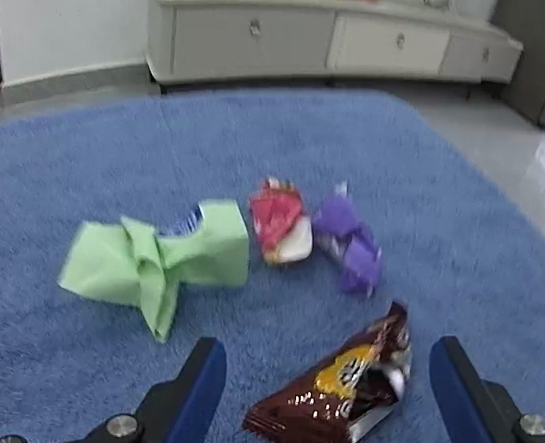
As far as I can tell, the surface at <311, 95> is 0.460m from the camera.
The surface at <134, 246> appears at a camera distance of 0.214m.
The surface at <118, 58> lies at roughly 1.439m from the camera.
Between the surface at <21, 55> and the surface at <259, 264>, the greater distance from the camera belongs to the surface at <21, 55>.
The scene depth at the surface at <258, 417> is 0.166m.
